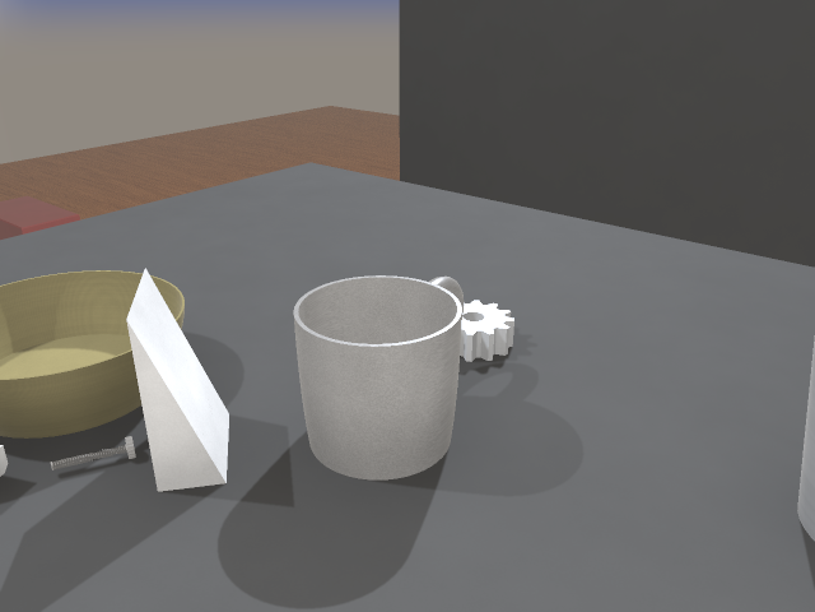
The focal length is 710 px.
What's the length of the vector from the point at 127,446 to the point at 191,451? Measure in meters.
About 0.038m.
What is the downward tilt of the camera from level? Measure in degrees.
About 25°.
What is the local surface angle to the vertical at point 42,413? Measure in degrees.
About 22°.
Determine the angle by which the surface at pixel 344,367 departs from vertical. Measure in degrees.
About 1°.
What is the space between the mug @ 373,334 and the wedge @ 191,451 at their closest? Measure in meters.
About 0.036m.
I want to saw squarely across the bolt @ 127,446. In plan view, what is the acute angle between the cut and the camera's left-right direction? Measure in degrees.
About 65°.
